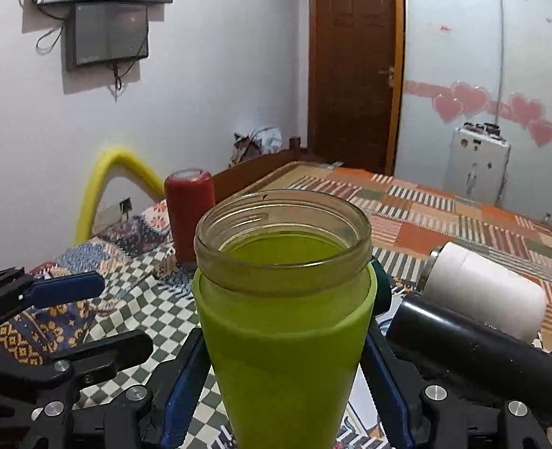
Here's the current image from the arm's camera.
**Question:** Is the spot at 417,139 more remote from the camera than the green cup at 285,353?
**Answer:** Yes.

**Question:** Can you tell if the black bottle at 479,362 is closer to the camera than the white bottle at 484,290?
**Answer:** Yes.

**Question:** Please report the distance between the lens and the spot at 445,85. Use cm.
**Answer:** 159.1

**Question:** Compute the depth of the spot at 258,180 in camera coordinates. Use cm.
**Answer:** 119.4

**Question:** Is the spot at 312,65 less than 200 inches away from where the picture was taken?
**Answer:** Yes.

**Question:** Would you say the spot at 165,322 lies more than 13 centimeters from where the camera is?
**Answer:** Yes.

